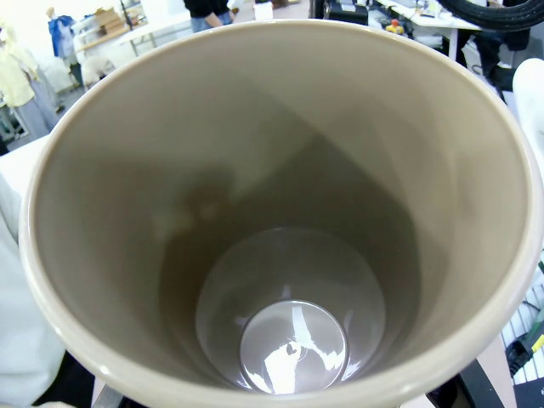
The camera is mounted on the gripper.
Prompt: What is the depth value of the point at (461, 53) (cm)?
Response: Roughly 188.6 cm.

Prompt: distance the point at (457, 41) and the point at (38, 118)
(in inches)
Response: My estimate is 143.7 in.

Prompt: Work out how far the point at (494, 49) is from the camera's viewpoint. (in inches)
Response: Approximately 61.1 in.

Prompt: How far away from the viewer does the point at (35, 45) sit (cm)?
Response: 333.5 cm or so.

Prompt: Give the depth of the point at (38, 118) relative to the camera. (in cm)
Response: Looks like 238.3 cm.

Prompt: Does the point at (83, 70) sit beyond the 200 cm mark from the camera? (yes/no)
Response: yes

